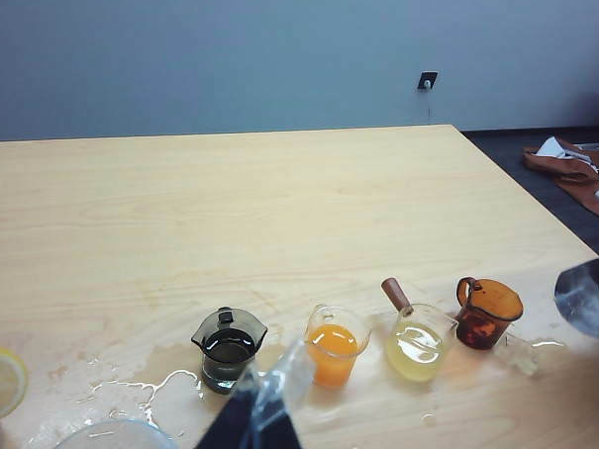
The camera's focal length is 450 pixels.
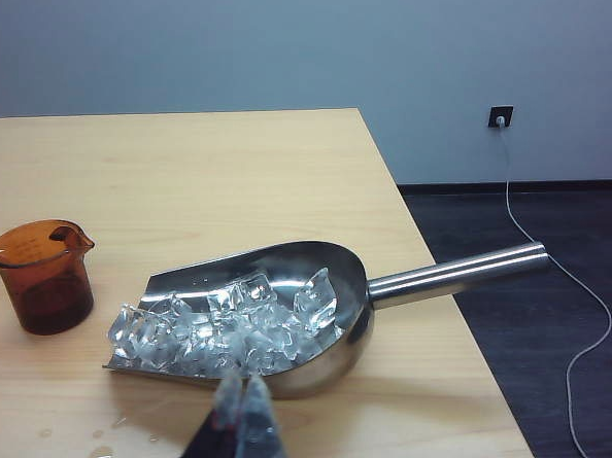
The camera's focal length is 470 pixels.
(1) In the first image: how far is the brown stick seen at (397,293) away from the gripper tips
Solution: 42.5 centimeters.
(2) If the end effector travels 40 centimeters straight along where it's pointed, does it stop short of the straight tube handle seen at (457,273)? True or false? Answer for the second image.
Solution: False.
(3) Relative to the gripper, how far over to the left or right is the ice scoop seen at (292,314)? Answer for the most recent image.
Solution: Right 0.9 centimeters.
